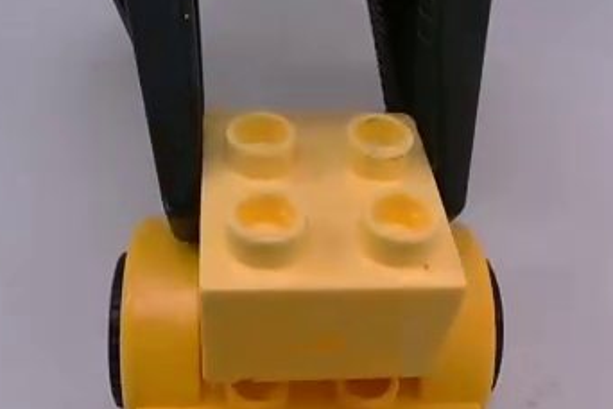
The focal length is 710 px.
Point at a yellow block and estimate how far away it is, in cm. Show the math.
Location: (330, 275)
Edges: (199, 247), (453, 242)
Size in the image = sqrt((453 - 199)^2 + (247 - 242)^2) = 254 px
True size ≈ 3.2 cm
Depth = focal length * true size / size in the image = 710 * 3.2 / 254 = 8.9 cm
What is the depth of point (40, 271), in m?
0.143
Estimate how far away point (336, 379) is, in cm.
10.3
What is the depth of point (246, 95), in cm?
18.5
